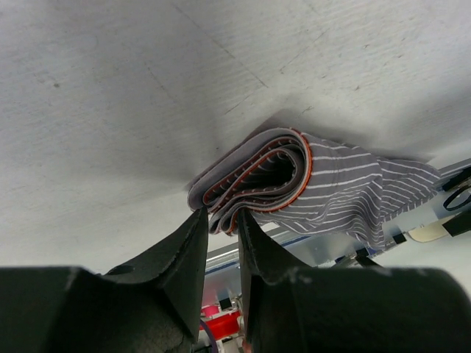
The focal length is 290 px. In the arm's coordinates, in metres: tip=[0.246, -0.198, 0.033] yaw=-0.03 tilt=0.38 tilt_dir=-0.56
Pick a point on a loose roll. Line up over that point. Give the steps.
Loose roll: at (257, 173)
Where the gripper would land: (218, 195)
Error right in the image ≈ 0.023 m
Error up in the image ≈ 0.011 m
Image right, in the arm's axes = (cos(yaw), sin(yaw)) = (cos(-0.03), sin(-0.03)) = (1.000, -0.030)
Image up, in the arm's axes = (-sin(yaw), cos(yaw)) = (0.030, 1.000)
Move = error right × image right + error up × image up = 0.023 × (1.000, -0.030) + 0.011 × (0.030, 1.000) = (0.023, 0.010) m
Target = tip + move = (0.246, -0.198) + (0.023, 0.010) = (0.269, -0.188) m
Length of the move = √(0.023² + 0.010²) = 0.025 m
Already lined up (within 0.02 m)? 0.025 ≥ 0.02, so no
